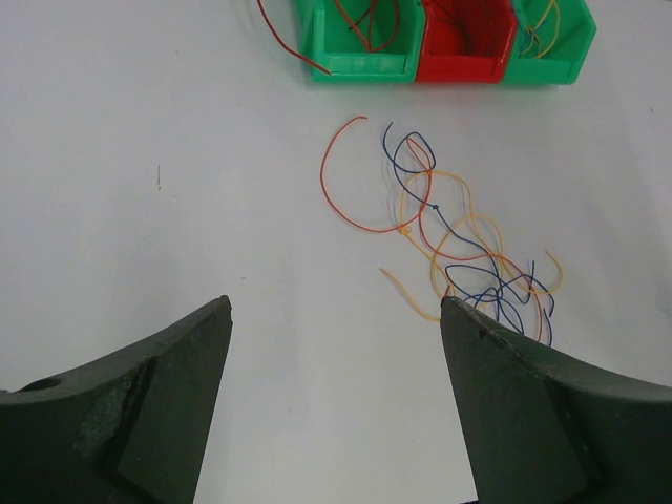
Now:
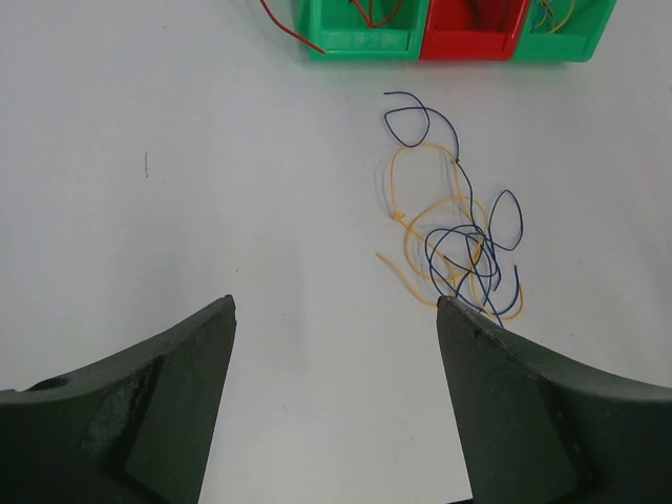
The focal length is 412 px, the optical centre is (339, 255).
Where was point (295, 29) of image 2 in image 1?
[300, 53]
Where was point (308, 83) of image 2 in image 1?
[311, 103]
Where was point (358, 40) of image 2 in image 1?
[358, 63]
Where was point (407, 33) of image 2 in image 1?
[404, 57]
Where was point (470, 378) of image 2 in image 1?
on the gripper
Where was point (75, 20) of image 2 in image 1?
[95, 45]
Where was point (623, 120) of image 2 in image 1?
[607, 138]
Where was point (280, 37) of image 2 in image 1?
[285, 60]
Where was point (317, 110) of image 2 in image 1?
[320, 128]
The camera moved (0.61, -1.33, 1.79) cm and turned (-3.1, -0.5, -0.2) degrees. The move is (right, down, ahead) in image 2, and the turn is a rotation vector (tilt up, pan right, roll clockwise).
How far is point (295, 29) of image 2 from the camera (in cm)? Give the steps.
Match in image 1: (300, 53)
Lens distortion: small
With the camera's turn undone = (300, 53) rotated by (3.1, 0.5, 0.2) degrees = (303, 25)
Disparity in x = 303 − 295 = 8 px, too small to triangulate
Depth ≈ 43.1 cm
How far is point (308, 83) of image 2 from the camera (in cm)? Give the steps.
Match in image 1: (311, 103)
Lens distortion: small
With the camera's turn undone = (311, 103) rotated by (3.1, 0.5, 0.2) degrees = (315, 77)
Disparity in x = 315 − 308 = 7 px, too small to triangulate
Depth ≈ 42.2 cm
